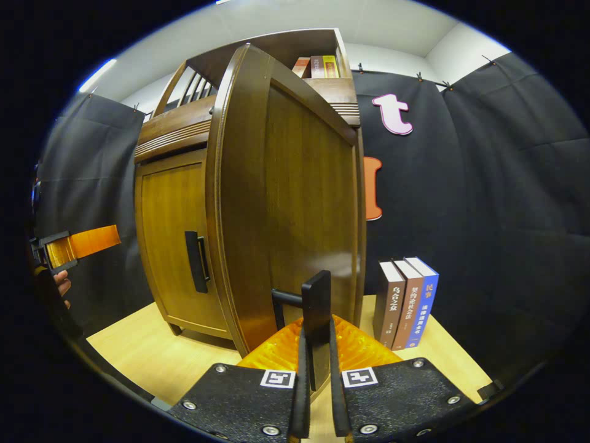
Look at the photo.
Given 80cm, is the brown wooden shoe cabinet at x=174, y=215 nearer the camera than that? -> Yes
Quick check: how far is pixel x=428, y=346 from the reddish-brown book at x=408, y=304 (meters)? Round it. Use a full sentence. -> Measured point to point, pixel x=428, y=346 and the reddish-brown book at x=408, y=304 are 0.22m apart.
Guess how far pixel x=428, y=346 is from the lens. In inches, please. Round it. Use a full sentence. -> The depth of pixel x=428, y=346 is 14in.
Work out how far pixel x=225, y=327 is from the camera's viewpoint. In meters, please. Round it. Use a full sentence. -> The range from the camera to pixel x=225, y=327 is 0.44m.
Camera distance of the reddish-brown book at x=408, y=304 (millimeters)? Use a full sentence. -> The camera sees the reddish-brown book at x=408, y=304 at a depth of 393mm.
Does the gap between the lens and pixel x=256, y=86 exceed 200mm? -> No
